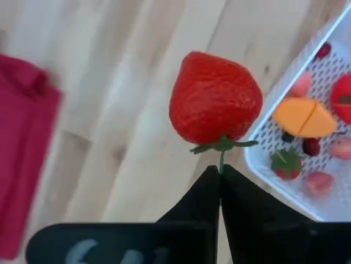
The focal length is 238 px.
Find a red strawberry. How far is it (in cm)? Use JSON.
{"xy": [215, 99], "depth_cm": 8.8}
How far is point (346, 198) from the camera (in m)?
0.26
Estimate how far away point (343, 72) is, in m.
0.28
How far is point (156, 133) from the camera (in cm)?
29.6
